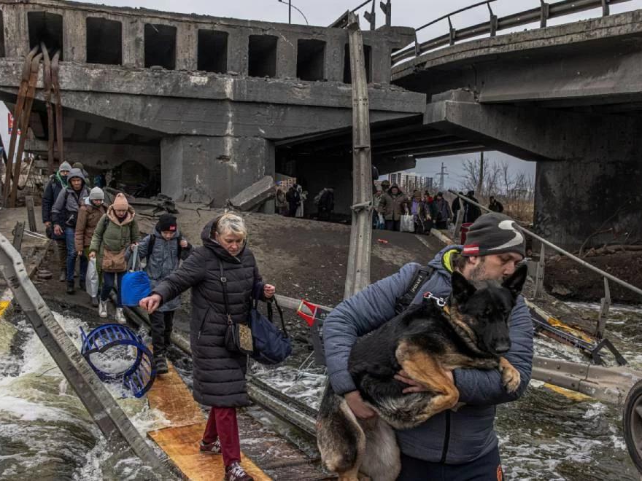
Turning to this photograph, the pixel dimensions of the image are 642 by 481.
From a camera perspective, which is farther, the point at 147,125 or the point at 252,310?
the point at 147,125

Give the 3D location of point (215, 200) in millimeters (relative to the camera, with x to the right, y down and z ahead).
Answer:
(-2400, -922, 15391)

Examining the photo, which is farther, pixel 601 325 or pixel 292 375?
pixel 601 325

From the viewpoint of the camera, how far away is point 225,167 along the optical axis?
1548 centimetres

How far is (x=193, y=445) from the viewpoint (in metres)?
5.10

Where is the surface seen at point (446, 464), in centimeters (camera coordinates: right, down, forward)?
(45, 81, 242)

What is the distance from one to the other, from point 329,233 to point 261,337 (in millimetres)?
9430

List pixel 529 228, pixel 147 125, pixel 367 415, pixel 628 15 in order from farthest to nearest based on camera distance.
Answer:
pixel 529 228 → pixel 147 125 → pixel 628 15 → pixel 367 415

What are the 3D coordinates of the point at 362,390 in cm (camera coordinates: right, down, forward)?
(15, 56, 250)

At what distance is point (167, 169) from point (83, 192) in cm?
621

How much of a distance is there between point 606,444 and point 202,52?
15.5 m

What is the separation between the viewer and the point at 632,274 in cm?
1437

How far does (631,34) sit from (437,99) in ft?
18.6

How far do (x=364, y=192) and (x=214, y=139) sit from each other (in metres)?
4.92

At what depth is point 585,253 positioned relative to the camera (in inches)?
651

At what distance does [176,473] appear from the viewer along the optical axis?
445 centimetres

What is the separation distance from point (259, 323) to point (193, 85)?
1129 centimetres

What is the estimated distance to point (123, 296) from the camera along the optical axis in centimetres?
612

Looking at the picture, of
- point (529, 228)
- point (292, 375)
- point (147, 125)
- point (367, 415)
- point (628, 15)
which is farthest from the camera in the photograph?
point (529, 228)

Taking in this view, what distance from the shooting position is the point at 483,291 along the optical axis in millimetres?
2297

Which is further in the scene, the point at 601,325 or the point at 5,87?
the point at 5,87

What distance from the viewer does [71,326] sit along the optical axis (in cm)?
854

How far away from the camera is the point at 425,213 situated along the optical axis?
20.0 metres
